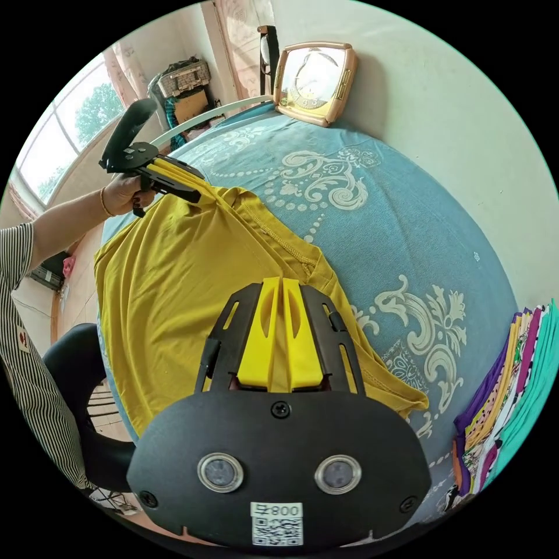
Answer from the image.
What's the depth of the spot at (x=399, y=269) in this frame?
Approx. 10.3 in.
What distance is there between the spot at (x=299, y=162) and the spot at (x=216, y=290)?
Approx. 16.4 in.
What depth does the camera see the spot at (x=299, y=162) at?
Approx. 15.6 in.
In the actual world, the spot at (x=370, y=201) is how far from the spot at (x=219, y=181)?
Approx. 16.2 in.
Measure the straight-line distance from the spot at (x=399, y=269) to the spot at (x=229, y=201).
Approx. 15.6 in.
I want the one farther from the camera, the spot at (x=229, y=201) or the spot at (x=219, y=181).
The spot at (x=219, y=181).
